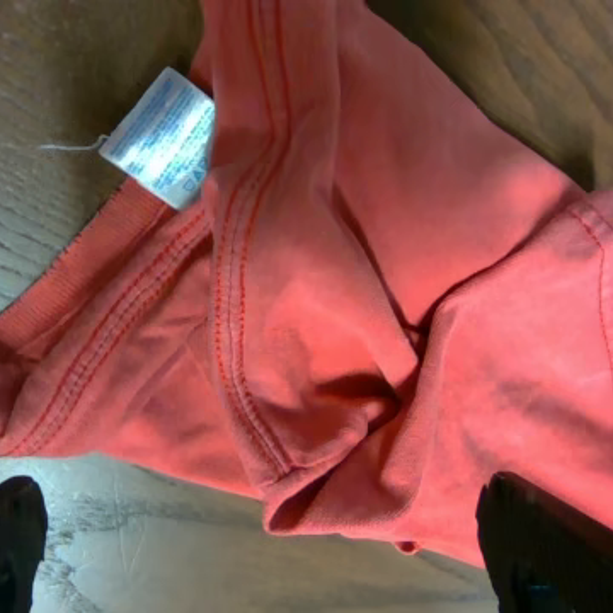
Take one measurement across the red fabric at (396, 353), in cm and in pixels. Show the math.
Physical span ≈ 14.8 cm
Edges: (347, 536), (466, 99)
Apparent span = √((466 − 347)² + (536 − 99)²) = 453 px
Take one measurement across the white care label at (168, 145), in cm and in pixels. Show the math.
Physical span ≈ 3.1 cm
Edges: (140, 182), (208, 97)
Apparent span = √((208 − 140)² + (182 − 97)²) = 109 px
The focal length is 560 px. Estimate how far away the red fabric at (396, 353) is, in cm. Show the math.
Depth = focal length × physical span / apparent span = 560 × 14.8 / 453 = 18.3 cm
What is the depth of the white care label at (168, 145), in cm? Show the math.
Depth = focal length × physical span / apparent span = 560 × 3.1 / 109 = 15.9 cm
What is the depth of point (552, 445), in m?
0.22
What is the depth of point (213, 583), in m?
0.22
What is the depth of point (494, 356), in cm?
20.0
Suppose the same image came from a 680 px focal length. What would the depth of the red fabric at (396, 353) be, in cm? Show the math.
Depth = focal length × physical span / apparent span = 680 × 14.8 / 453 = 22.2 cm
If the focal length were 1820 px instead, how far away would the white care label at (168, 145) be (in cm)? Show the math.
Depth = focal length × physical span / apparent span = 1820 × 3.1 / 109 = 51.8 cm
